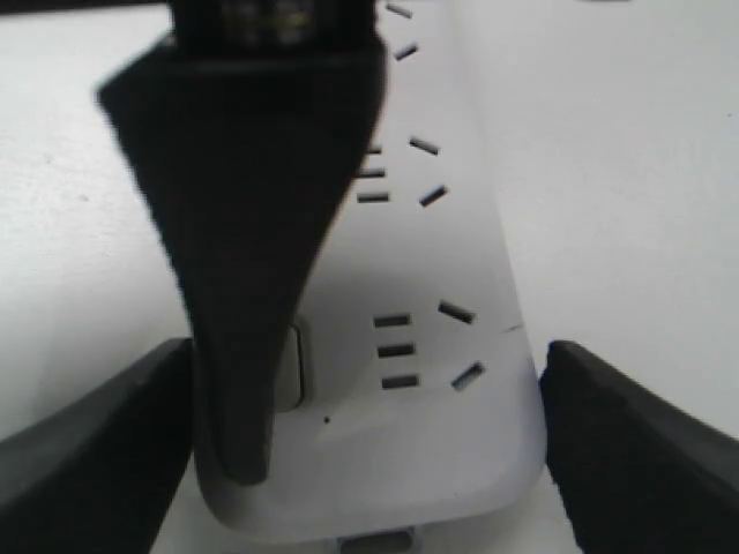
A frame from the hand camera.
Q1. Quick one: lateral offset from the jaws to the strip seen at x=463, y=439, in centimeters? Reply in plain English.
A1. The side-to-side move that centers the gripper on the strip seen at x=463, y=439 is 1.7cm to the right.

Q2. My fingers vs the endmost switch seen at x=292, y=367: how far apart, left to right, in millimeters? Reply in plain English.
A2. With respect to the gripper tips, the lateral displacement of the endmost switch seen at x=292, y=367 is 16mm to the left.

